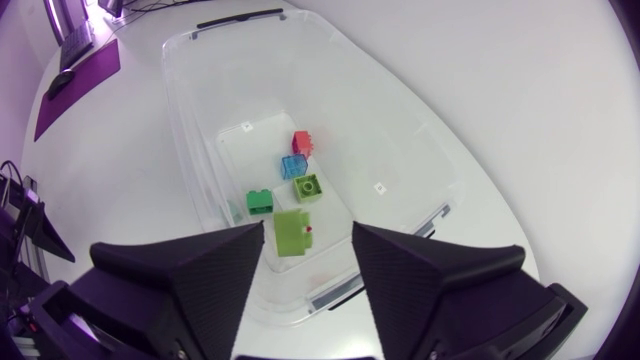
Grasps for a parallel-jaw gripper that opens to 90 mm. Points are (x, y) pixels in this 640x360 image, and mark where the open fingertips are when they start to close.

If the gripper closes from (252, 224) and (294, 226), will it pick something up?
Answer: No

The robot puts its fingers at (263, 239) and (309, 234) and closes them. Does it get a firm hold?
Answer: Yes

